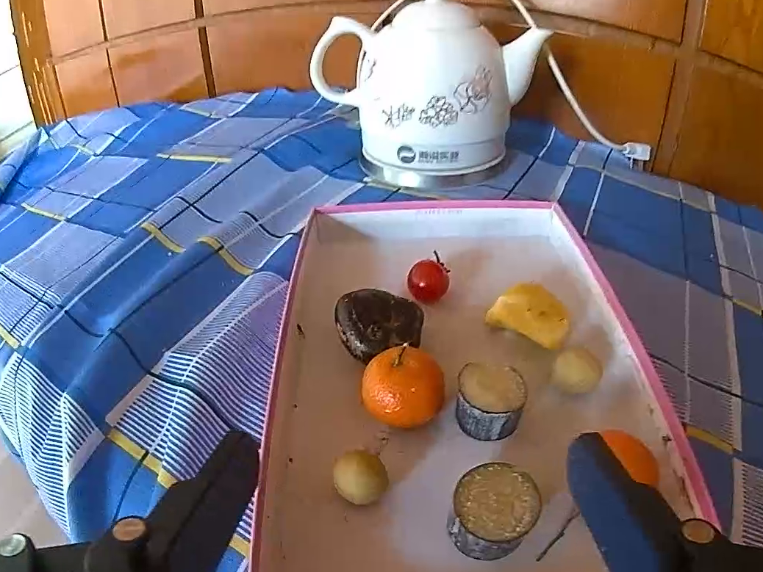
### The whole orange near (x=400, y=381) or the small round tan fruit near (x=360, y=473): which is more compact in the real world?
The small round tan fruit

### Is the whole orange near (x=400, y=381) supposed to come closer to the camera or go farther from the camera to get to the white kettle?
Farther

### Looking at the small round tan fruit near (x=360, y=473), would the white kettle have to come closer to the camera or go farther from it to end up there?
Closer

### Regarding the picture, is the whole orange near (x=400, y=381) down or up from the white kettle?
Down

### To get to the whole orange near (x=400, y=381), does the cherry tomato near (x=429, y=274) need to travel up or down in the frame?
Down

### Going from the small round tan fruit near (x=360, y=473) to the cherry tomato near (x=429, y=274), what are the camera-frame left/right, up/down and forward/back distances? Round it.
3 cm to the right, then 9 cm up, then 10 cm forward

